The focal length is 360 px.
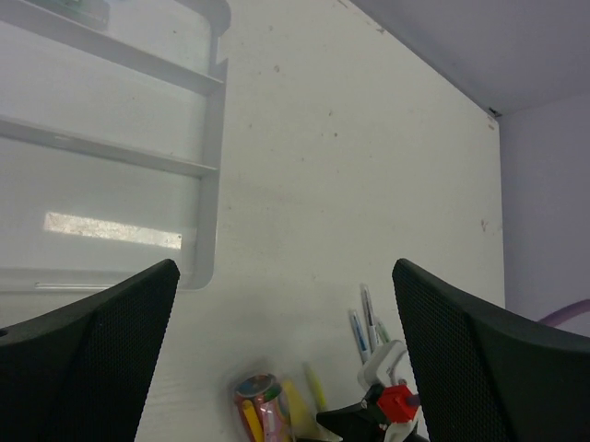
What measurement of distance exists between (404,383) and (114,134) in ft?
0.946

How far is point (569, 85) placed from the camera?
2.385 ft

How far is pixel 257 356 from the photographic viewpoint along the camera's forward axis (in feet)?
1.158

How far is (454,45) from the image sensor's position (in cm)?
63.2

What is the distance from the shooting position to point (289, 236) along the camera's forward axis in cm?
39.3

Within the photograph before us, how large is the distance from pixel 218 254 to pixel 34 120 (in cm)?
17.2

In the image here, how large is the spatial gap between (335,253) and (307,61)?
0.779 feet

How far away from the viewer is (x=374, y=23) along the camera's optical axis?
0.538 m

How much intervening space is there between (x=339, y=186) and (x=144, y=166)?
0.782ft

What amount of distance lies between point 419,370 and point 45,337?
0.103 meters

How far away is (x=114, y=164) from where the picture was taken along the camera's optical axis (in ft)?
0.921

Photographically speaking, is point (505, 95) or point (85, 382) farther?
point (505, 95)

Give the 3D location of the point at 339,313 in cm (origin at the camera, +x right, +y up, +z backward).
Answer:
(4.7, -10.8, -43.2)

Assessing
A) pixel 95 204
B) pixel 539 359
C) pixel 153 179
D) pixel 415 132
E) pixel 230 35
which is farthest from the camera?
pixel 415 132

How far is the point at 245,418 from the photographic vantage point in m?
0.301

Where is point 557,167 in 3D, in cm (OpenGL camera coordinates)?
(55.3, 12.3, -76.6)

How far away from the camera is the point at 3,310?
0.758 ft

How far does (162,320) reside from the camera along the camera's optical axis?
132mm

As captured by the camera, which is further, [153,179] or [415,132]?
[415,132]

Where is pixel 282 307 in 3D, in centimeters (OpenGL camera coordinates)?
(-1.9, -8.8, -37.8)

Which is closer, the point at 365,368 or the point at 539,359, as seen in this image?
the point at 539,359

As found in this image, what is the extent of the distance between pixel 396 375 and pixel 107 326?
0.214 m

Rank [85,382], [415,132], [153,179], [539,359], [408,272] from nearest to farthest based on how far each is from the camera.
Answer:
[539,359] → [85,382] → [408,272] → [153,179] → [415,132]
